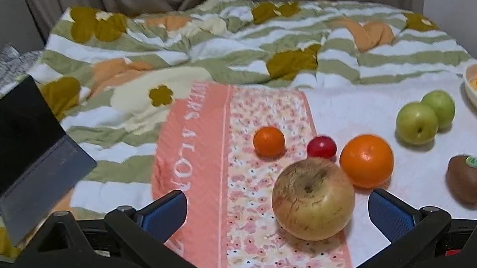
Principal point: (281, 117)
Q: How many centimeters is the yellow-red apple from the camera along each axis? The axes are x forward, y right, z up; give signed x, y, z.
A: (22.6, 2.7, -5.7)
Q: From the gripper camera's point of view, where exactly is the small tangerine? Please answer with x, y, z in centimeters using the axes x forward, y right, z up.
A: (32.6, -1.0, -1.7)
